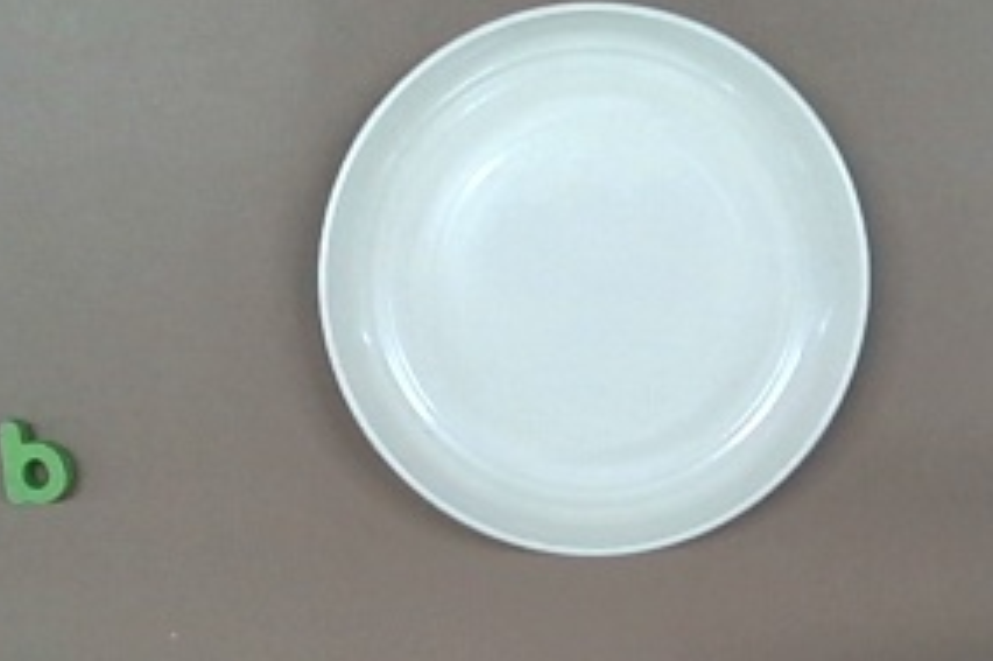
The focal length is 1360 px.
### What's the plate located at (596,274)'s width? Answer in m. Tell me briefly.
Approximately 0.198 meters.

